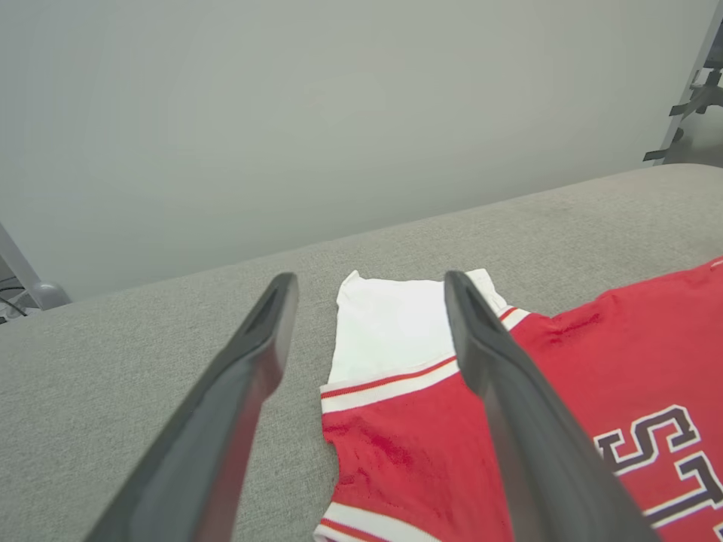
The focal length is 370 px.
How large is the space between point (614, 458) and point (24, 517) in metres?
0.31

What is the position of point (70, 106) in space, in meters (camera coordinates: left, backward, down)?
(0.348, -0.418, -0.197)

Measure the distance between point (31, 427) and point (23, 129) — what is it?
15.05 inches

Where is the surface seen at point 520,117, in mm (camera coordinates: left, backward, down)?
(-262, -598, -254)

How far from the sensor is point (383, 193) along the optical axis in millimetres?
602

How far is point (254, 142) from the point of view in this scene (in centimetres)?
50.2

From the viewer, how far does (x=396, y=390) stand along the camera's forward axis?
0.23 metres

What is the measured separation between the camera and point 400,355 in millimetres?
251

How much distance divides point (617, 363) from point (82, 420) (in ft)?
1.14

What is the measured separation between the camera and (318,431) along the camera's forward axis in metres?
0.21

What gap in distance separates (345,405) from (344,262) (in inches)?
5.96

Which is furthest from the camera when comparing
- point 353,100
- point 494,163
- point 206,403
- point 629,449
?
point 494,163

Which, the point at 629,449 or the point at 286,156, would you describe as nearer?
the point at 629,449

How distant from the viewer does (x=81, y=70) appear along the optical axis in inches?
15.91

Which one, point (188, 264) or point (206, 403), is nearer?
point (206, 403)

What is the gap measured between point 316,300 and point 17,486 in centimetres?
21.4

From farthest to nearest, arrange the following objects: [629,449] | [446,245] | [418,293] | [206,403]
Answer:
[446,245] > [418,293] > [629,449] > [206,403]

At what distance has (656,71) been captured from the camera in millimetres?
615

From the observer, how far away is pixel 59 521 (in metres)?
0.18

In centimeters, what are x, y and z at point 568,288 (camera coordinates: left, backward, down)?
(-16.6, -29.4, 1.4)

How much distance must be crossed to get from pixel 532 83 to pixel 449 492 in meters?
0.61

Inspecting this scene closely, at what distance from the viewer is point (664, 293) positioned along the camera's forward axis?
27.9cm

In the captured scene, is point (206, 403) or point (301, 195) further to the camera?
point (301, 195)
